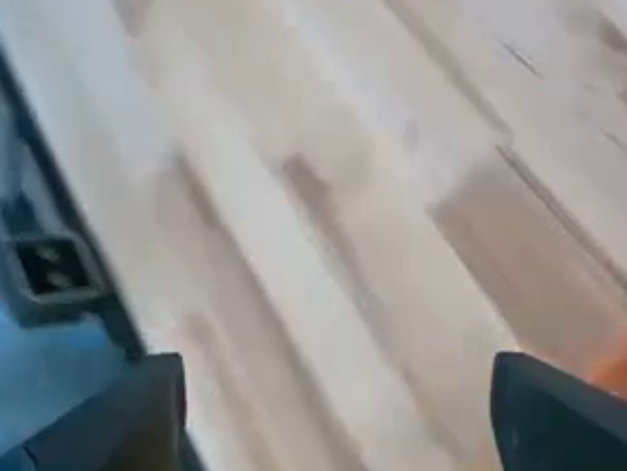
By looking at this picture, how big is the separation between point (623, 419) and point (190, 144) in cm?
29.5

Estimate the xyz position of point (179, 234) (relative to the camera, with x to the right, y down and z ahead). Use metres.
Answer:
(-0.069, 0.000, 0.362)

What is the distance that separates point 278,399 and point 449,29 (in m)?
0.172

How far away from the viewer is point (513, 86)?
0.808 feet

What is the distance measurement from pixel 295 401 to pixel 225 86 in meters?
0.148

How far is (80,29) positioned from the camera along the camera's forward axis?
0.413 meters

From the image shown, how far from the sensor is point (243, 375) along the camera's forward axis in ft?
1.102

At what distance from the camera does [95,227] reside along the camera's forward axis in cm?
40.9

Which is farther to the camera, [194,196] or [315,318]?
[194,196]

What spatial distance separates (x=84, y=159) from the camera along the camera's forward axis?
414mm

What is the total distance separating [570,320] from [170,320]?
0.207m

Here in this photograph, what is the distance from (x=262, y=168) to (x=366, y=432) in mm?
123

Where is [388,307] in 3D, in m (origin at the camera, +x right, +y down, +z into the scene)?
(0.029, 0.028, 0.282)

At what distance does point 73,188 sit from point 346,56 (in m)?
0.210

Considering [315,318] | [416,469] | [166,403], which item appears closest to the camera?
[166,403]

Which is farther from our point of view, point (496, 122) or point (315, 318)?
point (315, 318)

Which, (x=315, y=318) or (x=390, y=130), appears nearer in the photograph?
(x=390, y=130)

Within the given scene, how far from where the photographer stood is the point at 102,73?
1.310ft

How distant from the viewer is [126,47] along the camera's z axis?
38.3 cm

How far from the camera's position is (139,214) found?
15.01 inches

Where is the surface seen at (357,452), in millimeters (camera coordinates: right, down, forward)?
(18, 90, 294)

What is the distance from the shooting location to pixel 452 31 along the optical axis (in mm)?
260

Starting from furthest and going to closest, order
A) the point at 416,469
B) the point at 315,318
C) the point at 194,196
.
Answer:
the point at 194,196 > the point at 315,318 > the point at 416,469
